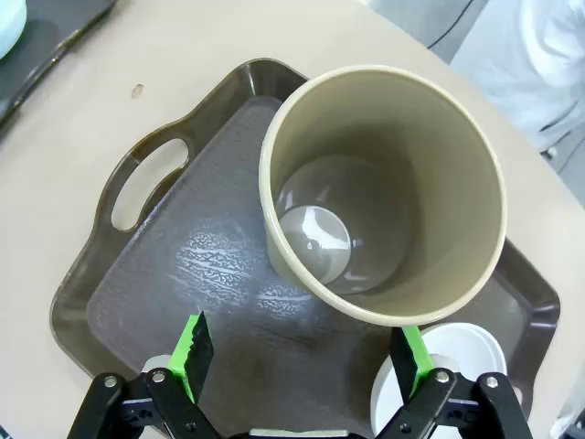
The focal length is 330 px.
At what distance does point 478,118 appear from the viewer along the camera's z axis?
30.2 cm

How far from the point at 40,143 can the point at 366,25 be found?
1.157 ft

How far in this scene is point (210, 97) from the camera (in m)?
0.24

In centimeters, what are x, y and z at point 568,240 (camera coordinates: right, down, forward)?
(32.7, 1.7, 29.7)

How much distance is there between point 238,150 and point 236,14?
0.16 meters

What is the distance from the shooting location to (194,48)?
275 mm

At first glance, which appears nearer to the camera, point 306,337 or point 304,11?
point 306,337

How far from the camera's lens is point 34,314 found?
0.22 meters

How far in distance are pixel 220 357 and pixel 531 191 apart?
351 millimetres

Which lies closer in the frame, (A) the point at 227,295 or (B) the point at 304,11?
(A) the point at 227,295

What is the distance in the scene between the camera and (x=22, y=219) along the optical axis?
22.9cm

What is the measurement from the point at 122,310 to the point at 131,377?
5.3cm

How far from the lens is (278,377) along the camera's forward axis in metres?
0.23

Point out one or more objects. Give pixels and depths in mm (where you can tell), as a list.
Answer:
- tray floors (210,265): 241 mm
- white bowl (462,361)
- cup (384,192)

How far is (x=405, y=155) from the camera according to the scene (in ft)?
0.45

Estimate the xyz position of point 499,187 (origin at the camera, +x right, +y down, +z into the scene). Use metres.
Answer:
(0.067, -0.013, 0.094)

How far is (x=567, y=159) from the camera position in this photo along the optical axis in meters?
1.09

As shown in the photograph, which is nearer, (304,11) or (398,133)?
(398,133)
